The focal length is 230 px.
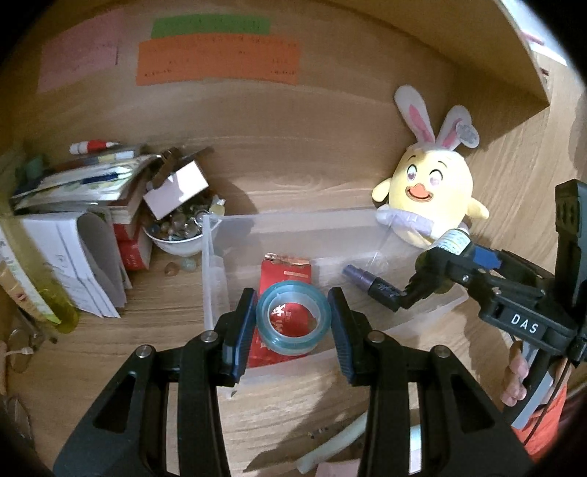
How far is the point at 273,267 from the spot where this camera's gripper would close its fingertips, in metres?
0.114

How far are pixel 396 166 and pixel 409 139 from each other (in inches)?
2.40

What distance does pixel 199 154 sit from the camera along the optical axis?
26.9cm

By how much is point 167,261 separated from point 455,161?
0.448 metres

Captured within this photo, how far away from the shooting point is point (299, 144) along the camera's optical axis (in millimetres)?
311

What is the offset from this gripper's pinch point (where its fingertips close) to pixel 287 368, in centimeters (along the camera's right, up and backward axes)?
(-0.3, -4.6, 0.8)

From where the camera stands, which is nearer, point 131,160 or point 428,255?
point 428,255

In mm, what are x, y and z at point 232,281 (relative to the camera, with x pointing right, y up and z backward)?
(-73, -51, -256)

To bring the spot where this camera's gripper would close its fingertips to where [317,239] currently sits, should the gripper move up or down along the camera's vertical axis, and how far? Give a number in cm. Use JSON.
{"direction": "up", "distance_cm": 3.3}

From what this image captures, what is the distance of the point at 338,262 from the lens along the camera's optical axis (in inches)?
12.19

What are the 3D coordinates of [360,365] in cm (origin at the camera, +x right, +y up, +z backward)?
(2.2, -4.2, -6.4)

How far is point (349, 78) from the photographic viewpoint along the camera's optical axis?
0.260m

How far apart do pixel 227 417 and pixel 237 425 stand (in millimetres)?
12

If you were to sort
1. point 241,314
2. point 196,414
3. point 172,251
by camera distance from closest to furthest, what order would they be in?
1. point 196,414
2. point 241,314
3. point 172,251

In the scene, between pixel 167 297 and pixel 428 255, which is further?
pixel 167 297

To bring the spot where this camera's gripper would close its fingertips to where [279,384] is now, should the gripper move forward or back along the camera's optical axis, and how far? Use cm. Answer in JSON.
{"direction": "forward", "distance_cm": 4.4}

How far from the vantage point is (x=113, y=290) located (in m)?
0.176

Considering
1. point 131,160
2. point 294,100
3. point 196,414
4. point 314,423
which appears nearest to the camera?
point 196,414

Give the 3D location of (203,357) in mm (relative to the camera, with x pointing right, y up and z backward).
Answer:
(-30, -40, -63)

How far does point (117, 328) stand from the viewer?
0.174 metres

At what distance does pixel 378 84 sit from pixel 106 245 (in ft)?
1.361

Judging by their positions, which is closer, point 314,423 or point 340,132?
point 314,423

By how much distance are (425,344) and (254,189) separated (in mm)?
322

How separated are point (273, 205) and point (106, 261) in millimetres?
261

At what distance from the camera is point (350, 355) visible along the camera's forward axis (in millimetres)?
68

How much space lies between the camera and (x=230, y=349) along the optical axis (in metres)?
0.069

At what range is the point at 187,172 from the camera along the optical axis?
215 millimetres
